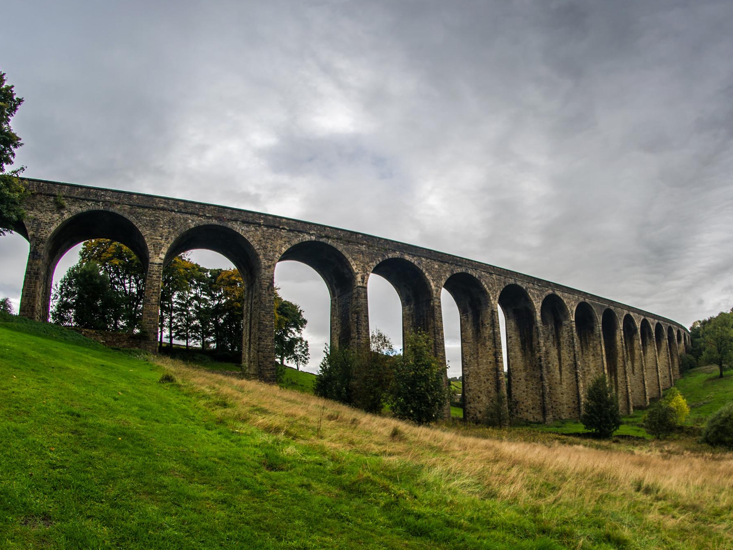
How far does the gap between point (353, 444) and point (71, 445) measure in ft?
19.6

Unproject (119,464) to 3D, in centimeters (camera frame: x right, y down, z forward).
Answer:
(-373, 285, 682)

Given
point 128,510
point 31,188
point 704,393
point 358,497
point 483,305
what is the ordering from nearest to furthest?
point 128,510 < point 358,497 < point 31,188 < point 483,305 < point 704,393

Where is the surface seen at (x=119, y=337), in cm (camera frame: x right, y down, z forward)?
(-1240, 315, 2263)

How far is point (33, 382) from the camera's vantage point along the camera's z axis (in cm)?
992

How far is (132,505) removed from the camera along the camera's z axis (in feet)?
18.8

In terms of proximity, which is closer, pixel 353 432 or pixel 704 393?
pixel 353 432

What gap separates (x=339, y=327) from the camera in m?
30.9

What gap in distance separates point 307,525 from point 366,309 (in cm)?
2246

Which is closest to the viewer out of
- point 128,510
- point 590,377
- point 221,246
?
point 128,510

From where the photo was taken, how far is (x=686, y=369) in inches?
2784

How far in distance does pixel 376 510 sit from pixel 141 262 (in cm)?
2748

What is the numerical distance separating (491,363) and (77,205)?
2869cm

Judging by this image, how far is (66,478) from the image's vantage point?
6024 mm

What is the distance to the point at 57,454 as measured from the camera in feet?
21.8

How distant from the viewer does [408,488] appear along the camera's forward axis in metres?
8.07

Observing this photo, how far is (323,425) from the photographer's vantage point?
1277 cm

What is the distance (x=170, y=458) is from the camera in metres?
7.60

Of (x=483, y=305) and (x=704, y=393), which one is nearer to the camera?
(x=483, y=305)

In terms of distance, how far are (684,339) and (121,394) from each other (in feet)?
282

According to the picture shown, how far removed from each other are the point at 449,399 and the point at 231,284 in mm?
22521

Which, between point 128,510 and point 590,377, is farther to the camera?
point 590,377

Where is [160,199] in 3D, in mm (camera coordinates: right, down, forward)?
(-11231, -4088, 24627)
